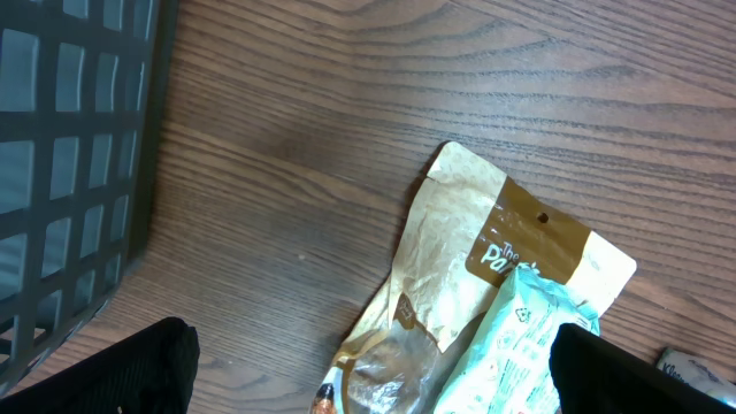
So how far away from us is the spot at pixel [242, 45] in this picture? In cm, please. 23.1 cm
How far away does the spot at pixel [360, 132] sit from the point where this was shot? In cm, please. 23.8 cm
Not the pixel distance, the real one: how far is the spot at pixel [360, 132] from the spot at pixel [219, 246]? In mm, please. 127 mm
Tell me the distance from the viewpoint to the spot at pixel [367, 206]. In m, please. 0.249 m
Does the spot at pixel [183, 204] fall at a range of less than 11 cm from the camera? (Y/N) N
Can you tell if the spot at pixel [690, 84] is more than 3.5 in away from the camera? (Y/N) Y
